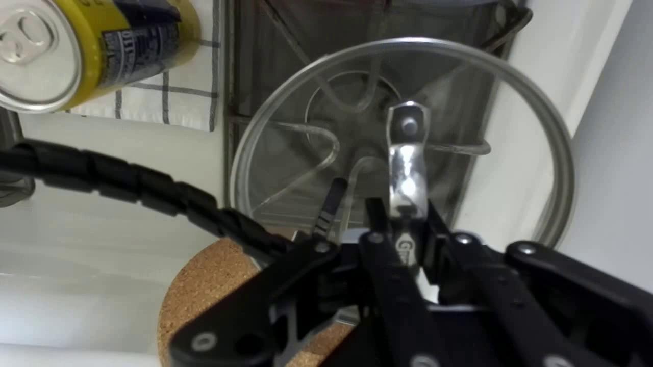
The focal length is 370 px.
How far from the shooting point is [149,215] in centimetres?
35.5

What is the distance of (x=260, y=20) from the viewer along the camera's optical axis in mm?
284

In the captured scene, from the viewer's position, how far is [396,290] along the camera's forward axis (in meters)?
0.093

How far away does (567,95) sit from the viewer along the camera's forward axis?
0.309 metres

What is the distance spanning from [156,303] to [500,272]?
37.1cm

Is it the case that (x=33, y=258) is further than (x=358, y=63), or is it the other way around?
(x=33, y=258)

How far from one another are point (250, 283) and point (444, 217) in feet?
0.957

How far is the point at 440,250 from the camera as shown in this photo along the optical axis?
4.93 inches

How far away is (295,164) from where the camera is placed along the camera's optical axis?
13.00 inches

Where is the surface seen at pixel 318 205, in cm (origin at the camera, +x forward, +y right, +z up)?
(35.3, -1.0, -1.9)

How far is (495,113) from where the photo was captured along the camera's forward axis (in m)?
0.316

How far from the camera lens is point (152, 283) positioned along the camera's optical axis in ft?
1.262

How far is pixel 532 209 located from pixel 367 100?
0.193 meters

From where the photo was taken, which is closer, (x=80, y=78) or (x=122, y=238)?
(x=80, y=78)

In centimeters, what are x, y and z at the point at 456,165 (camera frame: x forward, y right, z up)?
(33.7, 11.5, 1.8)

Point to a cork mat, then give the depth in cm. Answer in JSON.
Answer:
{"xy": [214, 281], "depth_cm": 29.2}

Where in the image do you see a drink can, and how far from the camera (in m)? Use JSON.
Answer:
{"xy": [137, 46], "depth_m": 0.189}

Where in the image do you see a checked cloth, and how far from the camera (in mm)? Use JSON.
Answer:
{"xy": [188, 107], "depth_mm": 302}

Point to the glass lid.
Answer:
[444, 122]

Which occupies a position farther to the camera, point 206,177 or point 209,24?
point 206,177

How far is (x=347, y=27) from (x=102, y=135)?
22.5cm

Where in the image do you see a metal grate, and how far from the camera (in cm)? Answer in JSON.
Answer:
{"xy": [509, 32], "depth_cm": 26.0}
